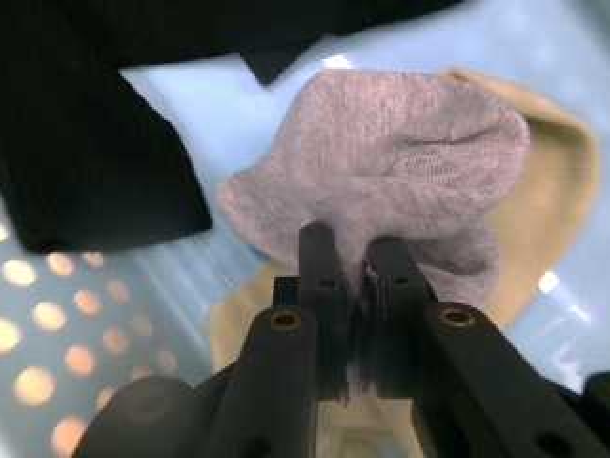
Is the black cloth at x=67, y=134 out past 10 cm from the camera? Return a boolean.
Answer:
True
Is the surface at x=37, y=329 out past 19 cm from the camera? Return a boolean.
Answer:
False
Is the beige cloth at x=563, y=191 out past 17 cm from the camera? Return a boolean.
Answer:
False
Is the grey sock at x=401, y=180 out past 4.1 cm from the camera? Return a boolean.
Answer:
True
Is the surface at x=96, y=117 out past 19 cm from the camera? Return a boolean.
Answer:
False
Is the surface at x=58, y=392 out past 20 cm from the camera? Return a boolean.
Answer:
False
